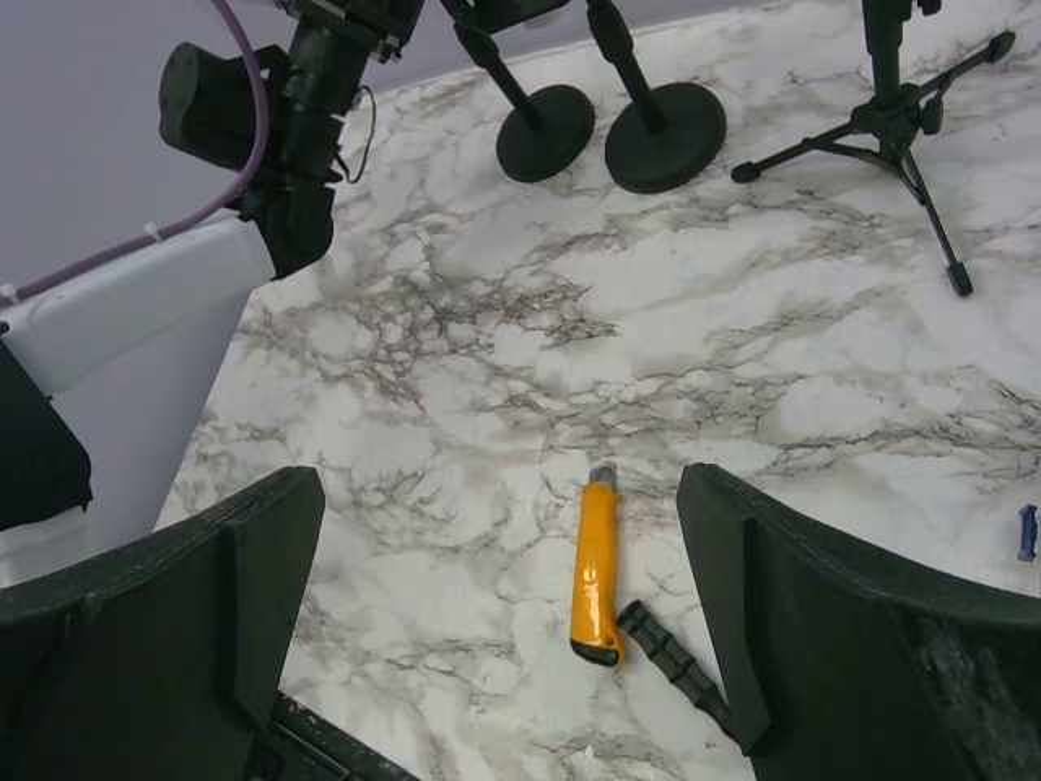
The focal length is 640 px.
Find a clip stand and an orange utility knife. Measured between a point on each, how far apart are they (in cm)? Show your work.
Clip stand: pixel (667, 137), depth ≈ 55.4 cm
Orange utility knife: pixel (597, 643), depth ≈ 42.6 cm
Offset across the image ≈ 39.7 cm
Depth offset = 55.4 - 42.6 = 12.8 cm
Total distance = sqrt(offset across the image^2 + depth offset^2) = sqrt(39.7^2 + 12.8^2) = 41.7 cm
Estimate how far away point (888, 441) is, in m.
0.400
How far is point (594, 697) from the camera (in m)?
0.439
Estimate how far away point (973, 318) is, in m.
0.399
